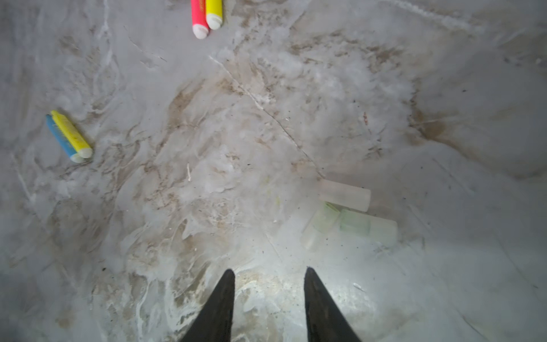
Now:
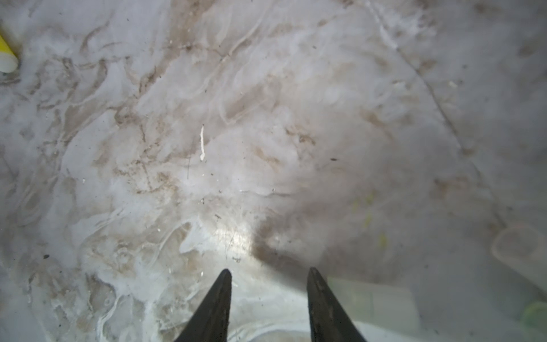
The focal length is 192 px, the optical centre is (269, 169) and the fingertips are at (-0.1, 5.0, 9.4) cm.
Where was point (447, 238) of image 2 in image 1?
[303, 190]
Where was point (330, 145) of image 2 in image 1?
[245, 158]
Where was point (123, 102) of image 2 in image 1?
[148, 160]
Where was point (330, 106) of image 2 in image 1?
[242, 139]
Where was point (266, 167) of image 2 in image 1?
[219, 176]
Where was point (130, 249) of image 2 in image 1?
[155, 247]
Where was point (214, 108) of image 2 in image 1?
[192, 152]
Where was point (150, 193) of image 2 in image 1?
[164, 207]
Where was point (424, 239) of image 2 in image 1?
[294, 193]
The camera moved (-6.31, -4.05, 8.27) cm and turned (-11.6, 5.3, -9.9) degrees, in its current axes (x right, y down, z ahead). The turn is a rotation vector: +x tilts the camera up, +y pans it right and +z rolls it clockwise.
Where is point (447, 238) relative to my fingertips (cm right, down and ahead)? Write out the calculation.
Same point in image 1: (303, 190)
Lens distortion: small
Corrected for the turn = (303, 190) rotated by (11.6, -5.3, 9.9) degrees = (284, 155)
Shift in x = 284 - 447 = -163 px
Pixels from centre = 284 - 269 = 15 px
Depth = (focal length · move right - pixels from centre · move ahead) / shift = (192 · (-6.31) - 15 · 8.27) / (-163) = (-1211.52 - 124.05) / (-163) = -1335.57 / (-163) = 8.2 cm
Right of the camera = (x - centre x) · depth / focal length = (447 - 269) · 8.2 / 192 = 7.6 cm
Down from the camera = (y - centre y) · depth / focal length = (238 - 169) · 8.2 / 192 = 2.9 cm
From the fingertips = (right, down, depth) - fingertips = (7.6, 2.9, 8.2) - (-0.1, 5.0, 9.4) = (7.7, -2.1, -1.2) cm
Would closing now pinch that exact spot? no
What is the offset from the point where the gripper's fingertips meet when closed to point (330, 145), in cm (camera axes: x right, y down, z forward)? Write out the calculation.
Same point in image 1: (245, 158)
Lens distortion: small
Corrected for the turn = (245, 158) rotated by (11.6, -5.3, 9.9) degrees = (231, 112)
Shift in x = 231 - 330 = -99 px
Pixels from centre = 231 - 269 = -38 px
Depth = (focal length · move right - pixels from centre · move ahead) / shift = (192 · (-6.31) - (-38) · 8.27) / (-99) = (-1211.52 - (-314.26)) / (-99) = -897.26 / (-99) = 9.1 cm
Right of the camera = (x - centre x) · depth / focal length = (330 - 269) · 9.1 / 192 = 2.9 cm
Down from the camera = (y - centre y) · depth / focal length = (145 - 169) · 9.1 / 192 = -1.1 cm
From the fingertips = (right, down, depth) - fingertips = (2.9, -1.1, 9.1) - (-0.1, 5.0, 9.4) = (3.0, -6.1, -0.3) cm
Would closing now pinch that exact spot? no
